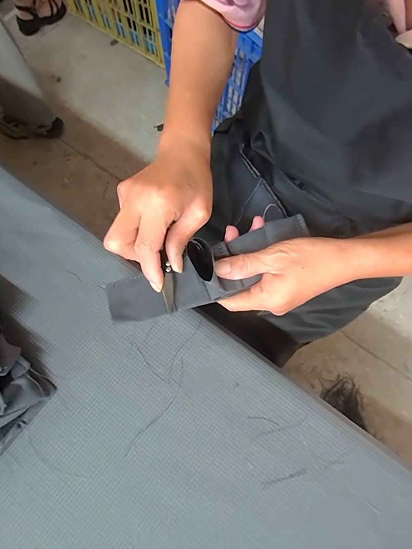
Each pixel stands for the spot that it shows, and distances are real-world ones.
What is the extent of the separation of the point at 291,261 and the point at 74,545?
311 mm

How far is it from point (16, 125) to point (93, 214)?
46.3 cm

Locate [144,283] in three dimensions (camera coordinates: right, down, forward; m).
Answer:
(-0.053, 0.008, 0.262)

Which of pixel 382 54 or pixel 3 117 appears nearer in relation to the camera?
pixel 382 54

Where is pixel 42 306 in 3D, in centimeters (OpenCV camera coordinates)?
(-16.6, 3.3, 30.9)

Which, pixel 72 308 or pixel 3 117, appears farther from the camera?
pixel 3 117

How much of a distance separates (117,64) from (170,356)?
1.533 metres

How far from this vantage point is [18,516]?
0.273 meters

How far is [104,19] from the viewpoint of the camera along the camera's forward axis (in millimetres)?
1329

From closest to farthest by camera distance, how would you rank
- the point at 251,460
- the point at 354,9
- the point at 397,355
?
the point at 354,9
the point at 251,460
the point at 397,355

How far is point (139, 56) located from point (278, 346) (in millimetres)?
1539

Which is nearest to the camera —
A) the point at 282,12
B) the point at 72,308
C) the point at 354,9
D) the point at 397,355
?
the point at 354,9

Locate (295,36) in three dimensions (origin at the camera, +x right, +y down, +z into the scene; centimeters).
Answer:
(5.8, -15.5, 19.3)

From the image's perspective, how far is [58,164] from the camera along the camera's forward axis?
1.255 metres

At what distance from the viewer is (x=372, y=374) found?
43.51 inches

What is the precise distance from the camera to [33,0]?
4.210 feet

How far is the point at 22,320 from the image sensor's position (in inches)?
12.02

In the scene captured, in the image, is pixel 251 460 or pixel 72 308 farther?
pixel 72 308

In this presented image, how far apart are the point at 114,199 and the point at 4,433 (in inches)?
45.57

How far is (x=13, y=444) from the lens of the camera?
0.278 m

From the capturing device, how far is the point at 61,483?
0.275 metres

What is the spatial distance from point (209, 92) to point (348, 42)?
0.158 m

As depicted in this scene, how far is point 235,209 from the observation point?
37.4 centimetres
